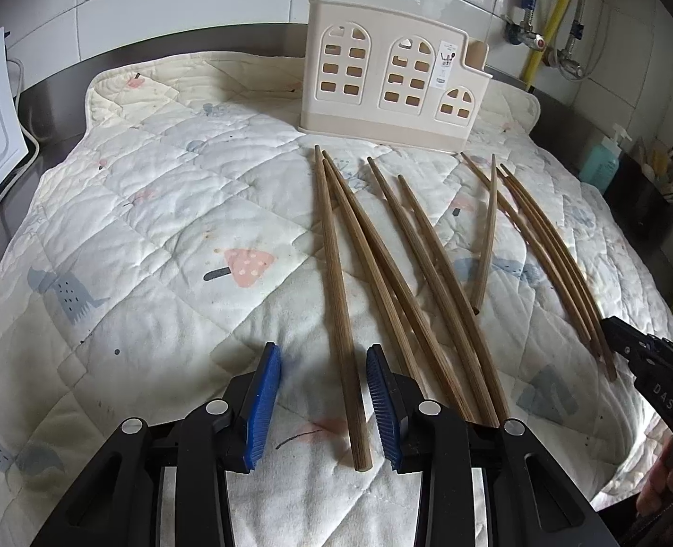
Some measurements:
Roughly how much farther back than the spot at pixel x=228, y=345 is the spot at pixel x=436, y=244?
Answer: The gap is 5.9 centimetres.
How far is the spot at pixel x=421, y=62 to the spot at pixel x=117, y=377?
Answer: My estimate is 32.6 centimetres.
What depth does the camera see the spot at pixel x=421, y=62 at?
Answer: It's about 21.3 centimetres away.
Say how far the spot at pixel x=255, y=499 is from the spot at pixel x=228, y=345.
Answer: It comes to 6.9 centimetres.
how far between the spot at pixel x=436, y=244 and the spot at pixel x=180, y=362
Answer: Roughly 16.2 centimetres.
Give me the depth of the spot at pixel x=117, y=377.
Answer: It's roughly 10.0 centimetres from the lens.
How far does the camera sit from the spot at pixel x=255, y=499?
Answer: Depth: 8.2 centimetres.
